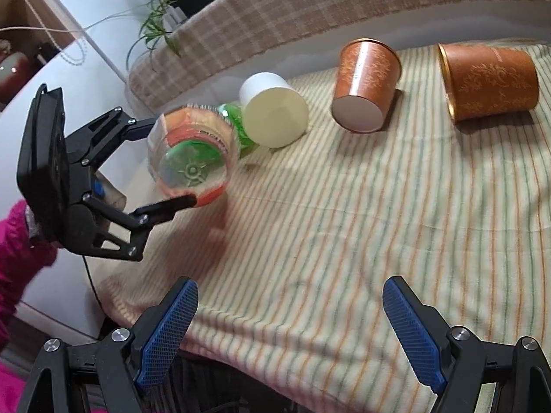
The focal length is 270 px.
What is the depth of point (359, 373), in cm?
13.3
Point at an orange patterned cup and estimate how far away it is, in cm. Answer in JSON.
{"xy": [369, 72], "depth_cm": 22.1}
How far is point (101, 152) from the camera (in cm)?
20.5
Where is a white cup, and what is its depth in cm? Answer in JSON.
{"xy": [274, 112], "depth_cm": 27.9}
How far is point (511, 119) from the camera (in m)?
0.17
